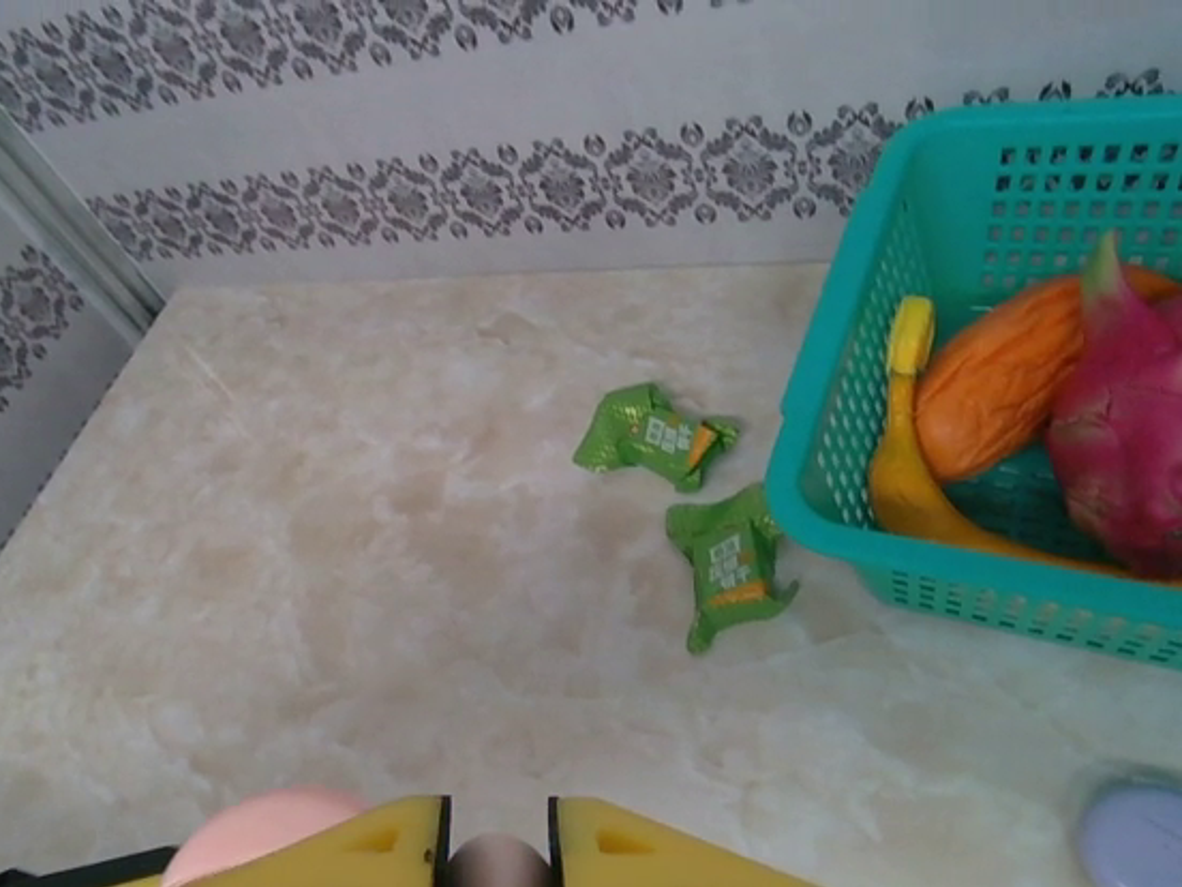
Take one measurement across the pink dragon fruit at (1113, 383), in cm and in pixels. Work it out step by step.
True size ≈ 13.9 cm
Endpoints: (1113, 234), (1113, 558)
Size in the image = 558 − 234 = 324 px
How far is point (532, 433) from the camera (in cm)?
53.7
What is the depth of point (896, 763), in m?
0.361
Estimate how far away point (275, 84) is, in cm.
55.4
